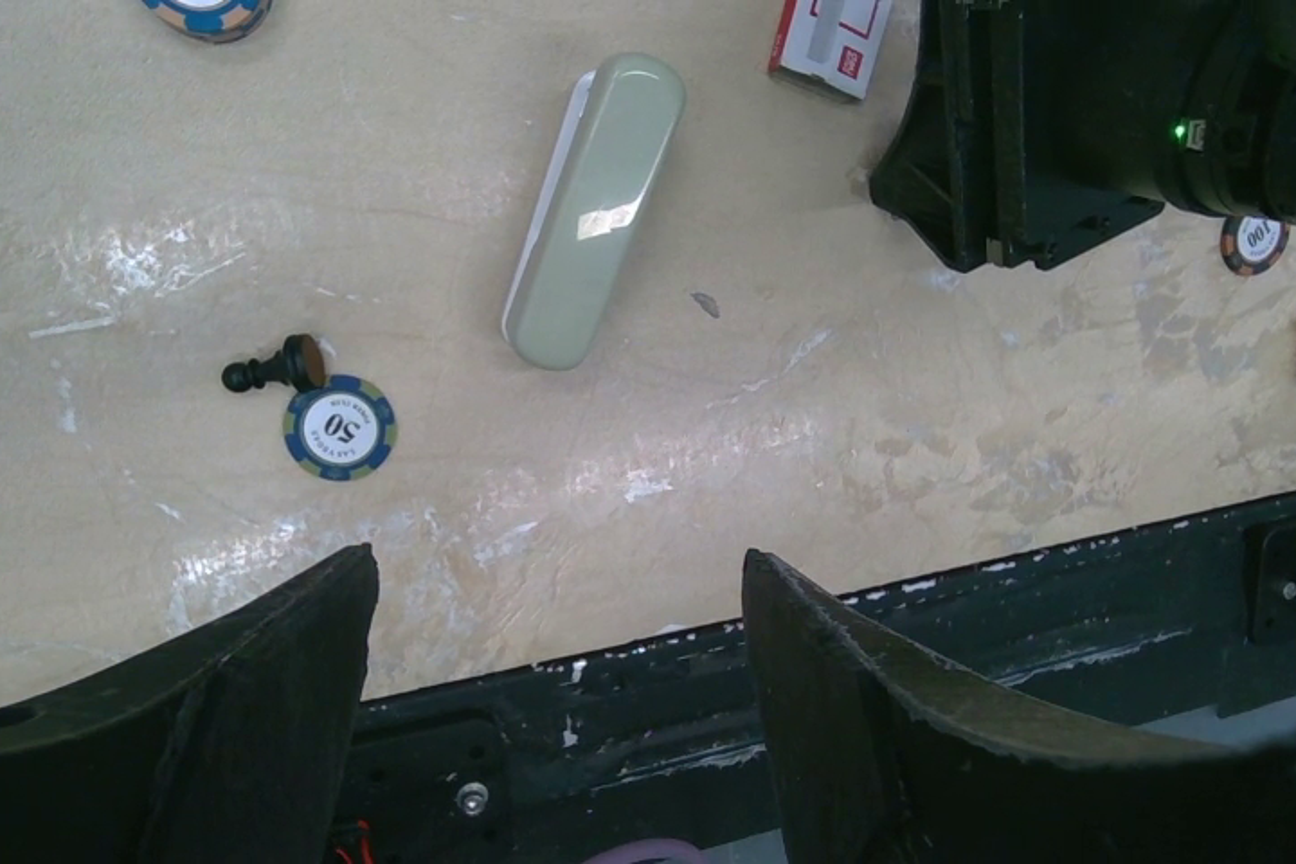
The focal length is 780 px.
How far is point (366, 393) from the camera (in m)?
0.28
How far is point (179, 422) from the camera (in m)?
0.27
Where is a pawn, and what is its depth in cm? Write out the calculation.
Pixel: (294, 368)
Opposite edges: (229, 363), (323, 363)
Span in pixels = 323 - 229 = 94 px
True span ≈ 3.2 cm
Distance = focal length · true span / span in pixels = 780 · 3.2 / 94 = 26.6 cm
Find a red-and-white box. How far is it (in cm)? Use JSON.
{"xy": [828, 36], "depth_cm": 28.9}
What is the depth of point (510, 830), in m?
0.33
